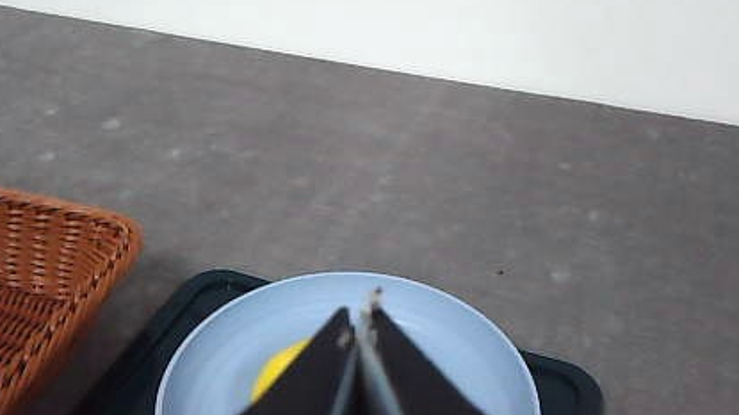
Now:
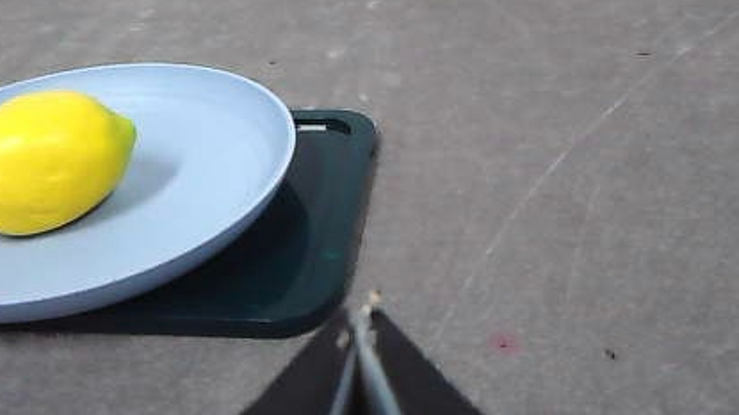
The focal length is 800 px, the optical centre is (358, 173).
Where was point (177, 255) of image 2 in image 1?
out of view
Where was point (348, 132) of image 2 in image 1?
[576, 393]
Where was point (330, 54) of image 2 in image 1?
[555, 275]
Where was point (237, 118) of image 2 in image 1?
[481, 361]
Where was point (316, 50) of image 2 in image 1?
[541, 267]
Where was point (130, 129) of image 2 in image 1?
hidden
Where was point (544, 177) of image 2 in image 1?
out of view
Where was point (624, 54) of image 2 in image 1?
out of view
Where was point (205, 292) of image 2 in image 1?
out of view
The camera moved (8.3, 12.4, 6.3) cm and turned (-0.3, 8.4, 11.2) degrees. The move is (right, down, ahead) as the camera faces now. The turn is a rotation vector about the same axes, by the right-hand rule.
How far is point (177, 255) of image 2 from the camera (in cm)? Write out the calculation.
Match in image 1: out of view, so can't triangulate
Depth by eye ≈ 29.6 cm
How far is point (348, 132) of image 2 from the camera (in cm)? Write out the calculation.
Match in image 1: (576, 393)
Lens distortion: small
Corrected for the turn = (576, 393) rotated by (0.3, -8.4, -11.2) degrees = (491, 348)
Parallax in y = 348 - 132 = 216 px
Pixels from centre = 348 - 173 = 175 px
Depth = (focal length · move down - pixels from centre · move ahead) / parallax = (800 · 12.4 - 175 · 6.3) / 216 = (9920 - 1102.5) / 216 = 8817.5 / 216 = 40.8 cm
